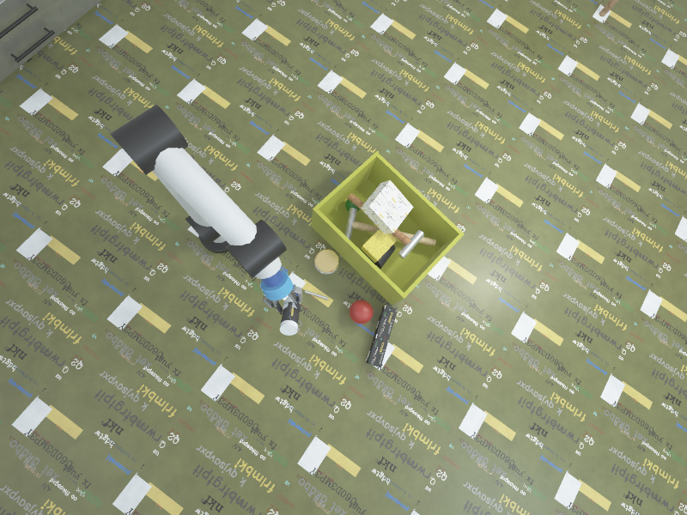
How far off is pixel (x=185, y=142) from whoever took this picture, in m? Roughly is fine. 0.8
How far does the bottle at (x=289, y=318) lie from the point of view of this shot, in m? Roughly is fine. 1.1
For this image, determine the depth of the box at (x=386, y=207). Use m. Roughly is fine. 1.2
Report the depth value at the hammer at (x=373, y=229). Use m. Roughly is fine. 1.3
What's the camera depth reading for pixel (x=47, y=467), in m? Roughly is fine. 1.1
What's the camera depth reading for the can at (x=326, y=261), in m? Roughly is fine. 1.3
